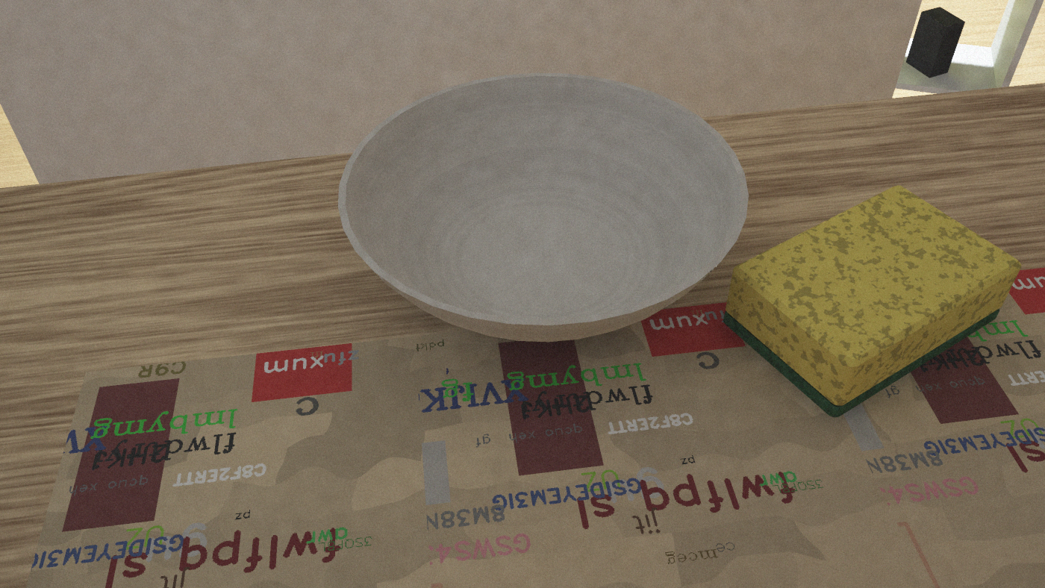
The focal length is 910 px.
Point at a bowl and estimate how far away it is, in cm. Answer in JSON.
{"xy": [543, 204], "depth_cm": 43.5}
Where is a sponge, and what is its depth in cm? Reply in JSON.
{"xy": [867, 297], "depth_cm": 34.7}
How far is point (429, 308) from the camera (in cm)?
33.3
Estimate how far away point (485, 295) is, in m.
0.392
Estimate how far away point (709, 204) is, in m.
0.392
